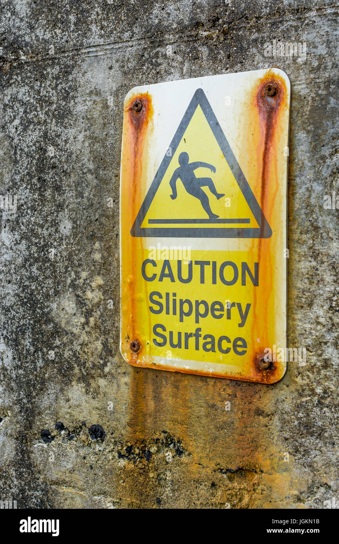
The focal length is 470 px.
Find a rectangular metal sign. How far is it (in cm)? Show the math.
Position in the image: (205, 225)
Opposite edges: (203, 373), (209, 77)
Span in pixels = √((209 − 203)² + (373 − 77)²) = 296 px
True span ≈ 30.0 cm
Depth = focal length × true span / span in pixels = 470 × 30.0 / 296 = 47.6 cm
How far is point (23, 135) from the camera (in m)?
0.57
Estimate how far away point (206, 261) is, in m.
0.47
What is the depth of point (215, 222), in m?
0.47
